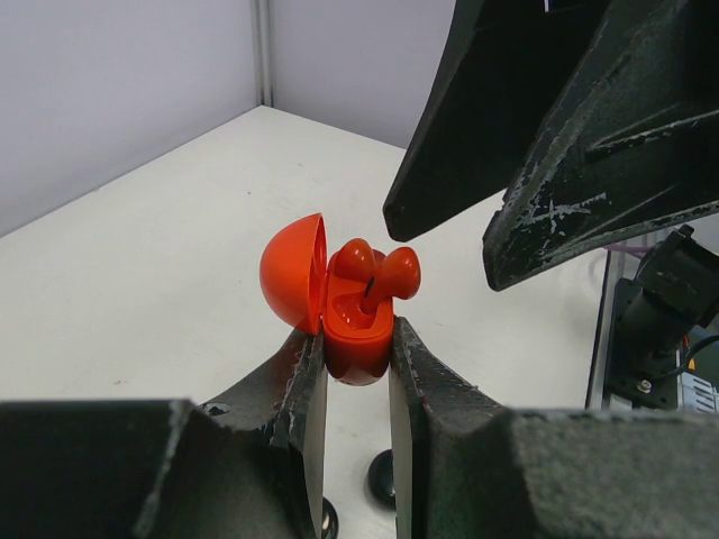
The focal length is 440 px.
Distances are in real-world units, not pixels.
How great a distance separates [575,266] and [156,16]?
717 millimetres

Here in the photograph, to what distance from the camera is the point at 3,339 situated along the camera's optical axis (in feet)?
1.45

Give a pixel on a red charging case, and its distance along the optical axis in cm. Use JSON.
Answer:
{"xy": [357, 328], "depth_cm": 12.3}

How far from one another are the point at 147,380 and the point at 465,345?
0.33 meters

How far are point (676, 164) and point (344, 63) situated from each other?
31.95 inches

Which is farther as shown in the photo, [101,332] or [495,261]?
[101,332]

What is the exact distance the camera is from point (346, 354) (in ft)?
0.39

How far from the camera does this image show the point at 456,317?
1.700ft

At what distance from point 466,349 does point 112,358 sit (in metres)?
0.37

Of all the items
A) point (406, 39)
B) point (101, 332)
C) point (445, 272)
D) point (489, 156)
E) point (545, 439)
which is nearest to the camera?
point (545, 439)

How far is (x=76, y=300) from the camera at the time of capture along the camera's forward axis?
48.7 cm

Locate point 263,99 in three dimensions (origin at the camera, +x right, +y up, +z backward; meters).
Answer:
(-0.206, 0.373, -0.937)

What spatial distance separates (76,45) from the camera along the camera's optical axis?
573mm

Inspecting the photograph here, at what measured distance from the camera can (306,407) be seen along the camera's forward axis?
7.8 cm

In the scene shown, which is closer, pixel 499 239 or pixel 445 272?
pixel 499 239

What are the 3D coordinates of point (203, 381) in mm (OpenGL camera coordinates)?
(-152, -104, -426)

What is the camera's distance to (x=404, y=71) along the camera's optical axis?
0.78 meters

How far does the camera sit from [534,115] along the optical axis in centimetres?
15.0
